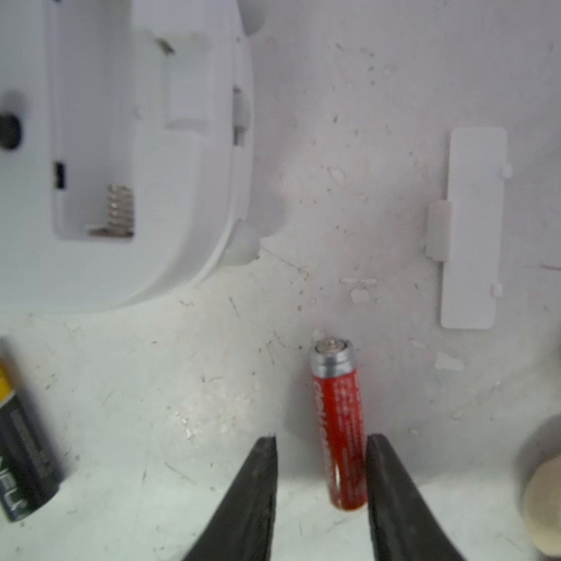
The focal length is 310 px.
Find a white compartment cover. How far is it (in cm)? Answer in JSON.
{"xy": [470, 229], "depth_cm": 9.9}
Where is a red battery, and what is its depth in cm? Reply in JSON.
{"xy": [336, 428], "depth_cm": 9.4}
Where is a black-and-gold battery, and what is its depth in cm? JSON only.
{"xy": [2, 438], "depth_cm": 10.1}
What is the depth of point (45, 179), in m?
0.062
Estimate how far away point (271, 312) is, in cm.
10.4
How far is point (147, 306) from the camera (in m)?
0.106
